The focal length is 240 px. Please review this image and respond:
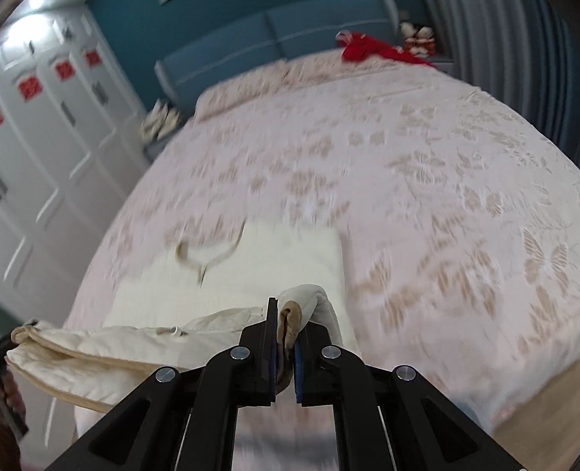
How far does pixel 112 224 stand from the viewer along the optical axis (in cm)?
81.9

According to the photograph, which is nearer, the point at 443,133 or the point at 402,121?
the point at 443,133

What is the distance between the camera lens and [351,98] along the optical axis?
870 mm

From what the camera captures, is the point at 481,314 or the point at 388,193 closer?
the point at 481,314

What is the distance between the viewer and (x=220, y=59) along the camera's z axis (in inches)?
55.21

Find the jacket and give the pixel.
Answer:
[245, 273]

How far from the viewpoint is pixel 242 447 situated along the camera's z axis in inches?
8.98

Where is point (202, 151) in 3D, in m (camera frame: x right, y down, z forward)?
(-0.375, -0.366, 0.954)

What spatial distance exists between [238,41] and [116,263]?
1.702m

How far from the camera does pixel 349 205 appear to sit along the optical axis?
0.450 m

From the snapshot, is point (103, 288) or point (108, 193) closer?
point (103, 288)

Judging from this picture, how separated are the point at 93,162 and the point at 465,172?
6.582 ft

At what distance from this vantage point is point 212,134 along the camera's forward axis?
1.088m

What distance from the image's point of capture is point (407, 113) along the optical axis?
2.138 ft

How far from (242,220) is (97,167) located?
156.0cm

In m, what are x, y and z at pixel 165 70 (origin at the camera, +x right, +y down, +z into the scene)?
(-0.994, -1.360, 1.431)

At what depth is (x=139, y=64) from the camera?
1.431m

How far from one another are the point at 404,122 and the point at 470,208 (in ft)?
1.291
